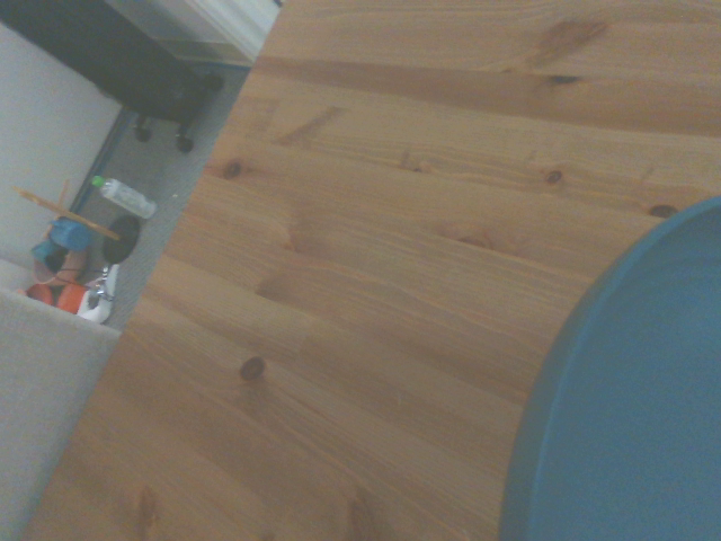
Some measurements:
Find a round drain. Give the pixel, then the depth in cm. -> This image doesn't seem to have a round drain in it.
